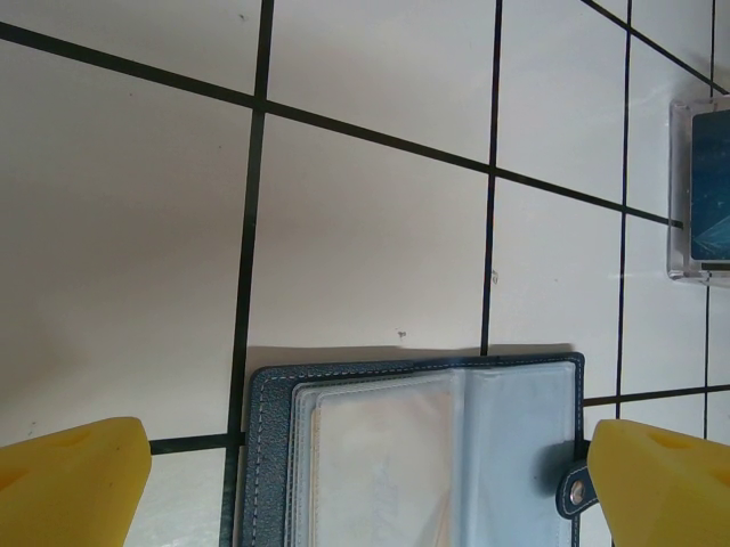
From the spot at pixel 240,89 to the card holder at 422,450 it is 12.9 cm.
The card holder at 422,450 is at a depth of 15.3 cm.
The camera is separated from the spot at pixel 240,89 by 13.3 cm.
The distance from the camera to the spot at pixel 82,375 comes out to 11.1 cm.
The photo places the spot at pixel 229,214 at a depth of 13.1 cm.
